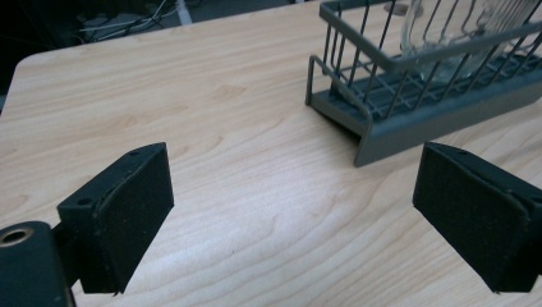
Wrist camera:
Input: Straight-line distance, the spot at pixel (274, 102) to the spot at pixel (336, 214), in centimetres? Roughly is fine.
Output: about 14 centimetres
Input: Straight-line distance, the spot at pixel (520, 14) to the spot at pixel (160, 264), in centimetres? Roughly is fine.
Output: about 30 centimetres
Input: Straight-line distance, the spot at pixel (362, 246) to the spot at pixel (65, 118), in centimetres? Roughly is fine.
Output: about 31 centimetres
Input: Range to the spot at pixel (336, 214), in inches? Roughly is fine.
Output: about 8 inches
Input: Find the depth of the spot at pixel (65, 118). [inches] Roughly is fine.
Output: about 11 inches
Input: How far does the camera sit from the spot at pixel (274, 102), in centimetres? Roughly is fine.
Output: about 30 centimetres
